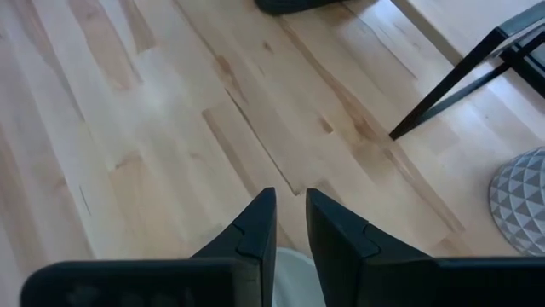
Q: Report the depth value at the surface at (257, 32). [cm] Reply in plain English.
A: Around 40.8cm.
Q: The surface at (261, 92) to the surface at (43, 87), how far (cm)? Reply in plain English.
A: They're about 29.6cm apart.
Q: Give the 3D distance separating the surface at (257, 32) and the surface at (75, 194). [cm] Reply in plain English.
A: Looks like 32.0cm.
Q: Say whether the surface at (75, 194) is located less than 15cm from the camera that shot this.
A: No.
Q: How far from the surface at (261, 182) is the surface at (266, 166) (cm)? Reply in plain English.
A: About 2.0cm, straight-line.
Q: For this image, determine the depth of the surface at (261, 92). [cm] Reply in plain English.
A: Roughly 37.4cm.
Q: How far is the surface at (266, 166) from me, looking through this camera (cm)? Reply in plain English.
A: The depth is 33.9cm.
